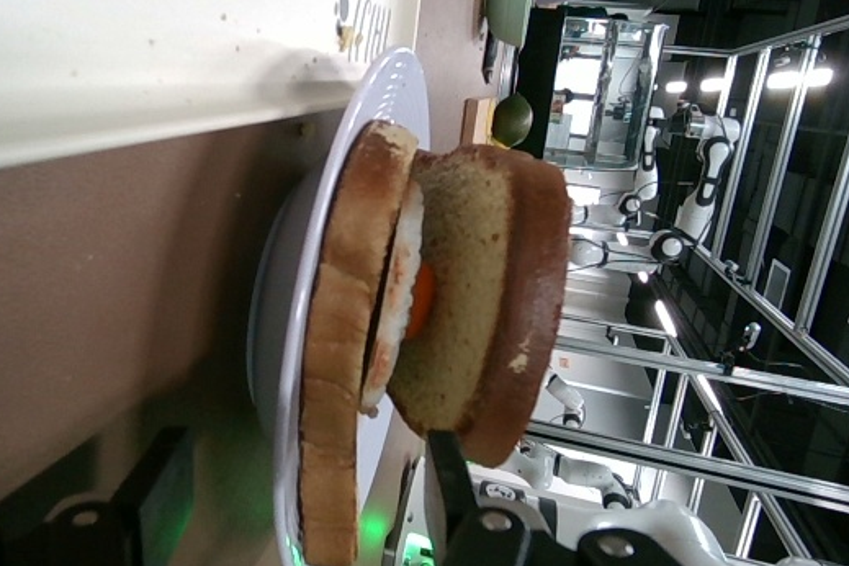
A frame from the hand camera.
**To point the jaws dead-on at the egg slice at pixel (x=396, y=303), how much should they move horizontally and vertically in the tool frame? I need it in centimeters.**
Right by 2.6 cm, then up by 3.9 cm

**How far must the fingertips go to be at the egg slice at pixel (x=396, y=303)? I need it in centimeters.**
About 6.3 cm

